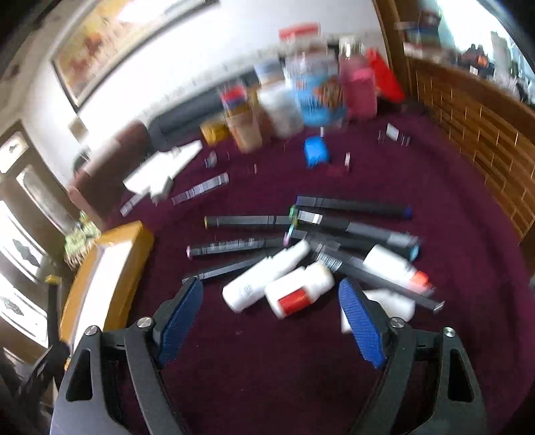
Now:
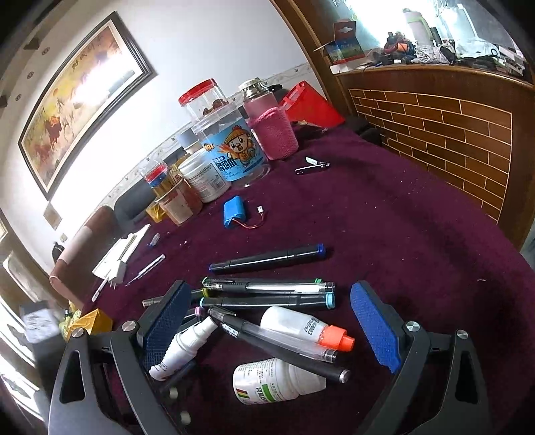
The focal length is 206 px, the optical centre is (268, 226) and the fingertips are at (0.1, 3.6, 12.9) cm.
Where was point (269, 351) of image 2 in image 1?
[371, 283]
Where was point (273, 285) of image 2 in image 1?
[369, 230]
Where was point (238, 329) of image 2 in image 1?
[342, 261]
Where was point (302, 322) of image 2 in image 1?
[402, 263]
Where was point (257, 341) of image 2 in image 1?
[360, 274]
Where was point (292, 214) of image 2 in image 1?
[375, 174]
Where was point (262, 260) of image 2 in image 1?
[354, 207]
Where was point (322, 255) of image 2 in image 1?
[407, 217]
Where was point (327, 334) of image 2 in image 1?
[417, 276]
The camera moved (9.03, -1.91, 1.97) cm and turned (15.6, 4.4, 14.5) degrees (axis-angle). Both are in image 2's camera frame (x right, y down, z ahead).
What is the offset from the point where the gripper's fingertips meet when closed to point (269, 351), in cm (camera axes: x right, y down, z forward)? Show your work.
In image 1: (371, 283)
Lens distortion: too large to triangulate
Depth ≈ 12.1 cm
Right of the camera ≈ 0.0 cm
Down from the camera ≈ 8.4 cm
From the fingertips = (right, down, depth) − fingertips = (0.0, 8.4, 12.1) − (0.1, 3.6, 12.9) = (-0.1, 4.8, -0.8) cm
Between the fingers? no
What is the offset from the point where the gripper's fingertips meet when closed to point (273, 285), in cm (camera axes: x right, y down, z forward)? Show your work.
In image 1: (369, 230)
Lens distortion: too large to triangulate
Depth ≈ 17.5 cm
Right of the camera = (x − centre x) × depth / focal length = (273 − 268) × 17.5 / 206 = 0.4 cm
Down from the camera = (y − centre y) × depth / focal length = (285 − 226) × 17.5 / 206 = 5.0 cm
From the fingertips = (right, down, depth) − fingertips = (0.4, 5.0, 17.5) − (0.1, 3.6, 12.9) = (0.3, 1.4, 4.6) cm
Between the fingers? no
